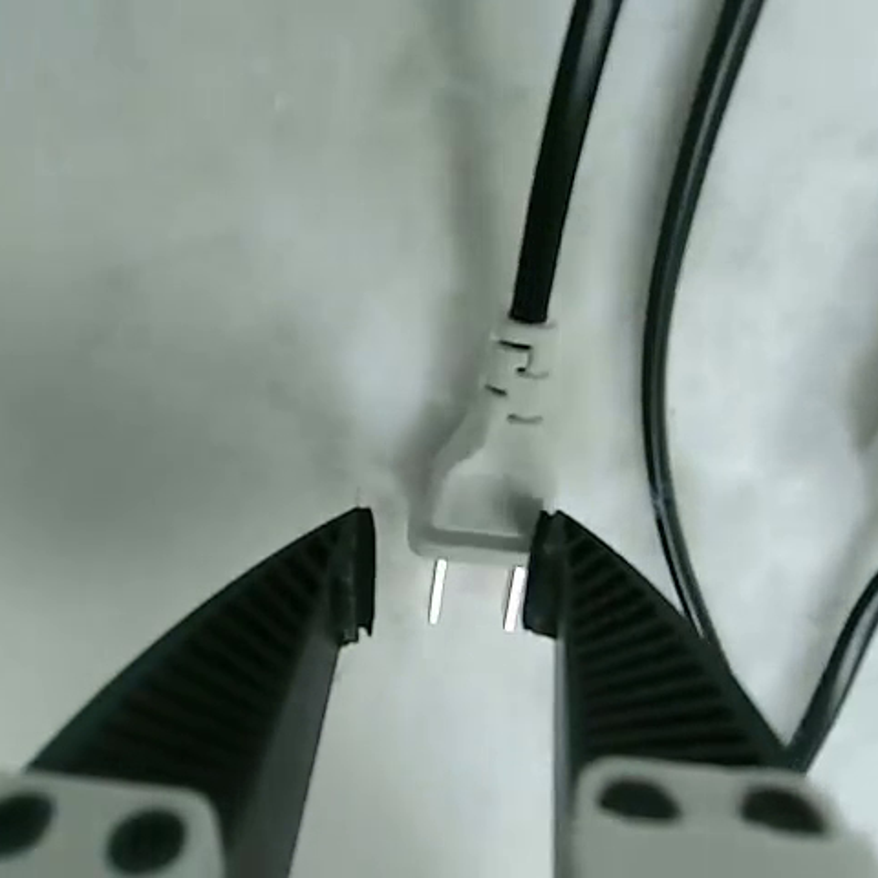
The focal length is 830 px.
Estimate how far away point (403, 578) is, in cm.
15.0
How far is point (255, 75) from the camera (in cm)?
11.4
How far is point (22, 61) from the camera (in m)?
0.113
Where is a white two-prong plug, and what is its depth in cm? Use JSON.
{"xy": [491, 483], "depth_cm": 13.0}
